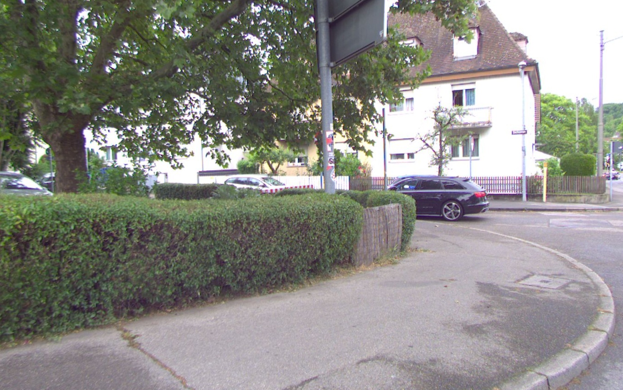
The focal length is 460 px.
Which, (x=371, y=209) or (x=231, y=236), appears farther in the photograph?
(x=371, y=209)

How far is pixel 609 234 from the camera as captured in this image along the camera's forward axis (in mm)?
11746

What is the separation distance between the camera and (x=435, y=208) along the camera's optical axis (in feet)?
51.3

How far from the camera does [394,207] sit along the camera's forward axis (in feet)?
25.0

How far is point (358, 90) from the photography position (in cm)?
936

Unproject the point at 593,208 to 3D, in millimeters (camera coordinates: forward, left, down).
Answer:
(19252, -11571, 498)

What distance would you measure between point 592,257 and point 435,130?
1592 centimetres

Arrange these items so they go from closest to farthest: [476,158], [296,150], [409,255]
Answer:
1. [409,255]
2. [296,150]
3. [476,158]

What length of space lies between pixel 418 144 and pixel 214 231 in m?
24.5

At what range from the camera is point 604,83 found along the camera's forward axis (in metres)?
28.9

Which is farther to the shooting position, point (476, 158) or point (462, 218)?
point (476, 158)

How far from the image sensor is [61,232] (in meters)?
3.50

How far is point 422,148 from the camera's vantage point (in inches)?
1085

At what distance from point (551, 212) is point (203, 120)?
14.6 meters

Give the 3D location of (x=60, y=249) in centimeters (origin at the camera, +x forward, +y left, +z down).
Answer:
(355, 200, 41)

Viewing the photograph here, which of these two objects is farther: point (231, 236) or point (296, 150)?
point (296, 150)

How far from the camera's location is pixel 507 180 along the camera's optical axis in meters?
25.5

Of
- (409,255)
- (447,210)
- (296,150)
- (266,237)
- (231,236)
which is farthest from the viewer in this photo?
(447,210)

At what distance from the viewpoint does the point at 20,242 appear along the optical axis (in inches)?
139

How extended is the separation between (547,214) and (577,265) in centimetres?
1050

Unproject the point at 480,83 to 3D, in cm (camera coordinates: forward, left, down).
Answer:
(2581, -944, -603)

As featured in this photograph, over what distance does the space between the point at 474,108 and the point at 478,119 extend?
597mm

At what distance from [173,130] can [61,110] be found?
5896 millimetres
